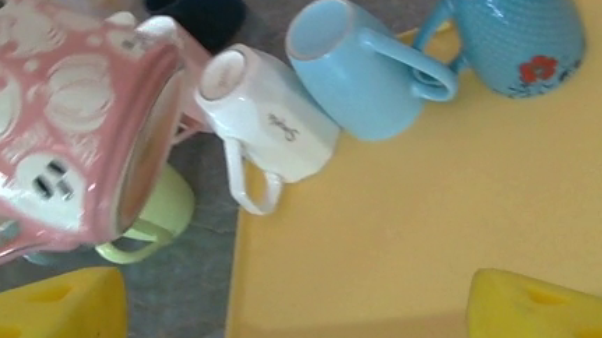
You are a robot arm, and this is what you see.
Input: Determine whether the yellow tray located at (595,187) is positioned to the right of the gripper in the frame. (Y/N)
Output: Y
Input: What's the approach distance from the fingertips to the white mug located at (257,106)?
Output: Looks like 288 millimetres.
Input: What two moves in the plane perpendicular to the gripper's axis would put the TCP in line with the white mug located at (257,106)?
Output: To center the white mug located at (257,106) on the tool axis, the gripper moves 29 millimetres left and 116 millimetres down.
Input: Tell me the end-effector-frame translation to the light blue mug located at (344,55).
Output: Move the gripper 33 millimetres right, 72 millimetres down and 283 millimetres forward.
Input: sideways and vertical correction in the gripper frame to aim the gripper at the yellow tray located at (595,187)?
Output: Aligning the claw with the yellow tray located at (595,187) in the gripper frame takes 184 millimetres right and 128 millimetres down.
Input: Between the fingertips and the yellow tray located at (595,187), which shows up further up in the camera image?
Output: In the camera image, the yellow tray located at (595,187) appears further up.
